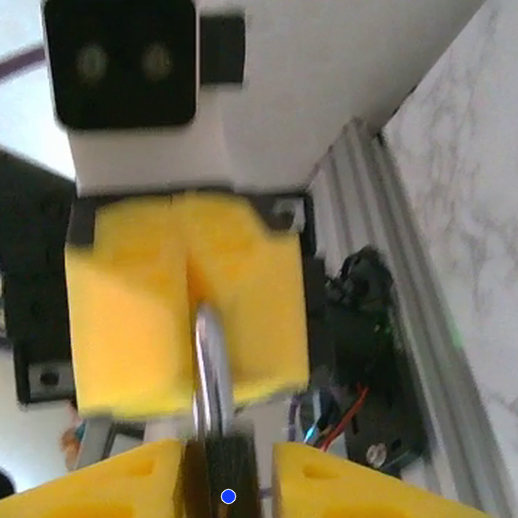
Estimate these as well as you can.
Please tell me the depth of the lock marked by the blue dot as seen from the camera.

0.082 m

